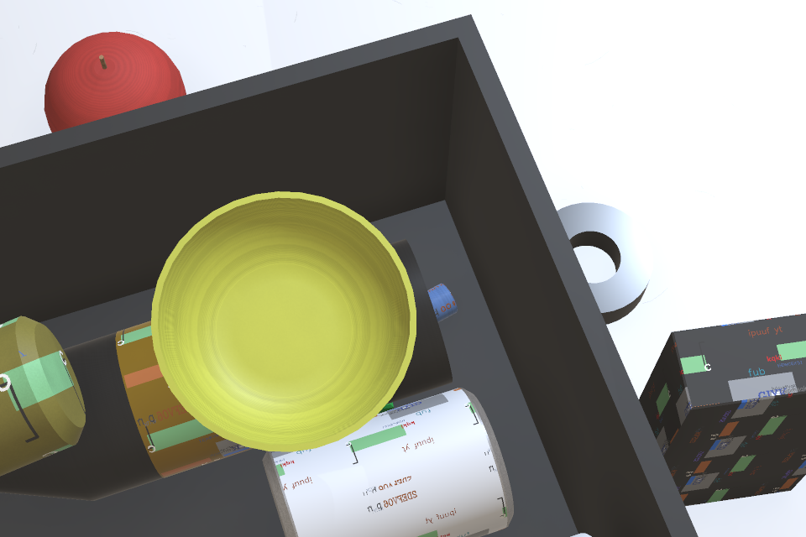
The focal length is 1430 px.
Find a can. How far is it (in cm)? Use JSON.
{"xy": [399, 476], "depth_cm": 68.4}
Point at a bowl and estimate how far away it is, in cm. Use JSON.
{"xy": [284, 321], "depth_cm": 67.5}
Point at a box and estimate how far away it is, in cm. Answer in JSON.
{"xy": [731, 409], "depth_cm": 60.9}
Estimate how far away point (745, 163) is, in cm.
84.4
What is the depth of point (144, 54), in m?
0.79
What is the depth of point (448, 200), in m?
0.82
